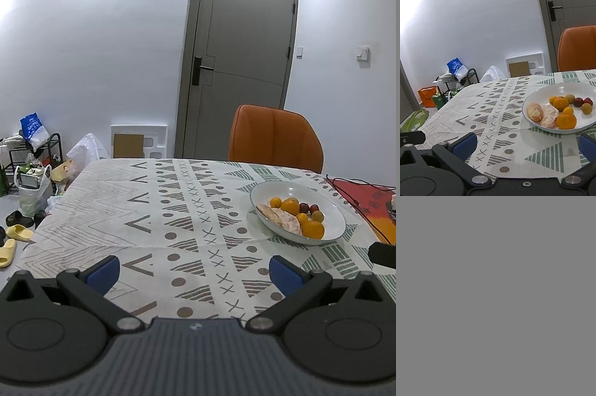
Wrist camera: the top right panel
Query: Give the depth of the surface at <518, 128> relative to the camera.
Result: about 37.0 centimeters
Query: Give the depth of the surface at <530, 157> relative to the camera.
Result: about 28.3 centimeters
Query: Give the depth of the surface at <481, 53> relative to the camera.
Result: about 200.8 centimeters
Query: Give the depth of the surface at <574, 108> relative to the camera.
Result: about 36.2 centimeters
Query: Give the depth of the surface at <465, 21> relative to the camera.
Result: about 185.8 centimeters
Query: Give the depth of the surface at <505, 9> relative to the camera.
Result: about 162.8 centimeters
